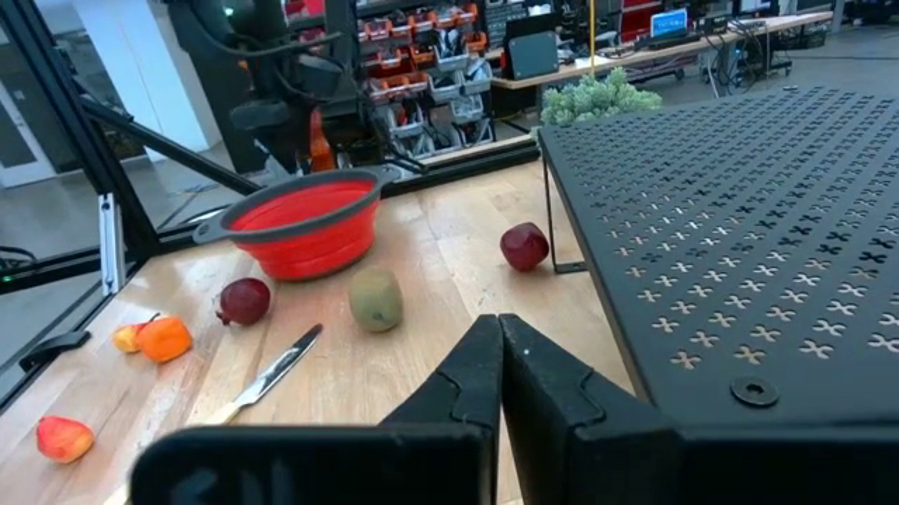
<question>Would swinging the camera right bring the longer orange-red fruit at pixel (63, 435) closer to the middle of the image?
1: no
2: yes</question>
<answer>1</answer>
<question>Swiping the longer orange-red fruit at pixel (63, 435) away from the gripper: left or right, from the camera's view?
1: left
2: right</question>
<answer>1</answer>
